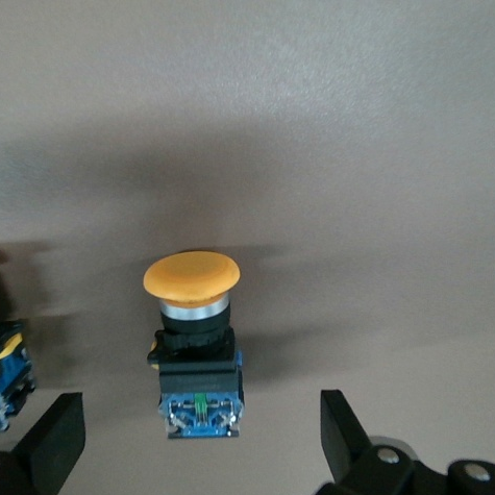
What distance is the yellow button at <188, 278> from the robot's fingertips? Around 0.049 m to the yellow button at <188, 278>.
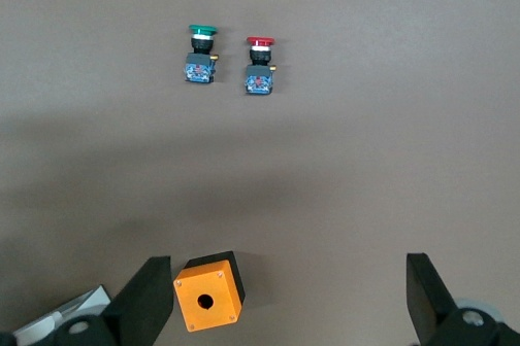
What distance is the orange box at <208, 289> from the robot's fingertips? Around 0.443 m to the orange box at <208, 289>.
